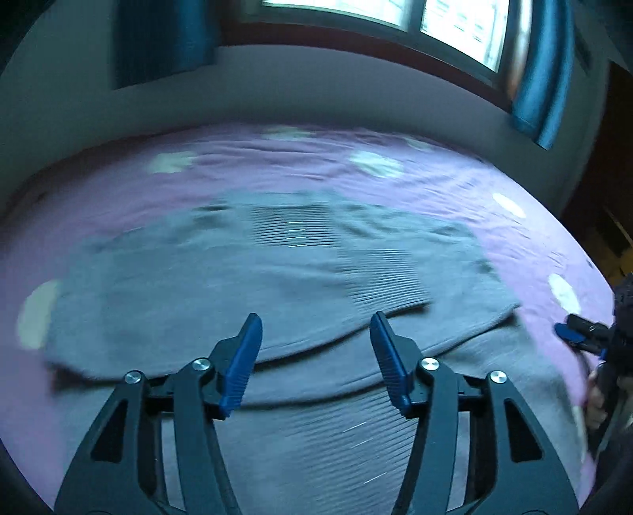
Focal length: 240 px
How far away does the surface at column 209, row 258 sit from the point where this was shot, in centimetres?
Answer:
23 centimetres
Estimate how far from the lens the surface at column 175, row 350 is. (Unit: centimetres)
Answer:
16 centimetres
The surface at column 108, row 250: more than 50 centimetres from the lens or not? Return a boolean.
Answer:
false
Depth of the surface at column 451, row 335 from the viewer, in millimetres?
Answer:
189 millimetres
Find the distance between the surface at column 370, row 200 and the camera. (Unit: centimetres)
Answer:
36 centimetres
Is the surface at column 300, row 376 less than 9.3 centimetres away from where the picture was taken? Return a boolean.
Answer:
false
